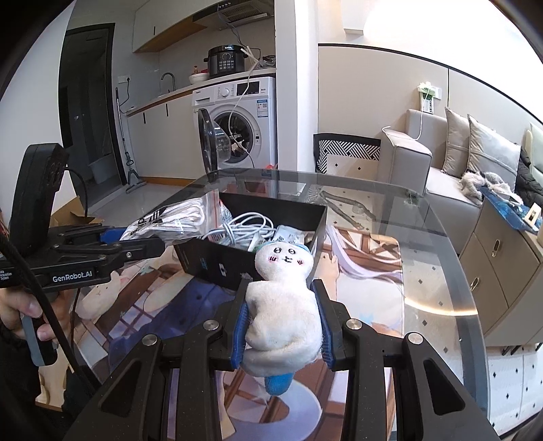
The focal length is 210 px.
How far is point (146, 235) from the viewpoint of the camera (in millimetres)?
157

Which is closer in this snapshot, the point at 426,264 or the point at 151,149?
the point at 426,264

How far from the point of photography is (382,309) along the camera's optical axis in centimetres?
21.7

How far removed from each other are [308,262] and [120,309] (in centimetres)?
27.3

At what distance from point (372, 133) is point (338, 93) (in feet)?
1.338

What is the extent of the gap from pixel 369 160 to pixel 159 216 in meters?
1.651

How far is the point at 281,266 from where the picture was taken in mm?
114

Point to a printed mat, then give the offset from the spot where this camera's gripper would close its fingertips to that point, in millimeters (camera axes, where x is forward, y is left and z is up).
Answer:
[367,258], offset (163, -127, 2)

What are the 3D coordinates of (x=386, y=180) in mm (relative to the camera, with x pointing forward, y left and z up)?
(911, -518, 269)

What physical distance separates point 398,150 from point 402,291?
0.742 meters

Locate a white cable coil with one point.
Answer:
(244, 227)

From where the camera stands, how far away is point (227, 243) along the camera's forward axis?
0.877ft

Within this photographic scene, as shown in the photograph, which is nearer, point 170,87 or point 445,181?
point 445,181

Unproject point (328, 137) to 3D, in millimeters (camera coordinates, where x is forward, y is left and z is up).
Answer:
(1497, -368, 769)

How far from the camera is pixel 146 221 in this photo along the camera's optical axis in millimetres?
171

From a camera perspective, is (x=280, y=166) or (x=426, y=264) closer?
(x=426, y=264)

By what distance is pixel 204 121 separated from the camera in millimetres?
909

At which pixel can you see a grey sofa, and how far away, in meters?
(448,184), 0.846 meters

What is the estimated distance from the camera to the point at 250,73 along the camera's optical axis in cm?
97.2

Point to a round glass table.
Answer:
[451,271]

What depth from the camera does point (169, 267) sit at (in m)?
0.287
